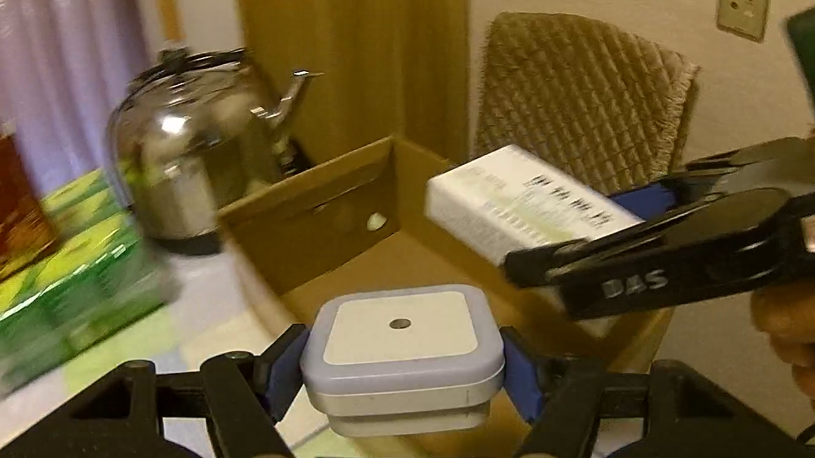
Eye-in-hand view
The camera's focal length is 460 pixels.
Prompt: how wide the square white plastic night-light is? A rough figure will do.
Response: 6 cm.

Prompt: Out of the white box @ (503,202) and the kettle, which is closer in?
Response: The white box.

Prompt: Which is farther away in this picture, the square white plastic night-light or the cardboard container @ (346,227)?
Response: The cardboard container.

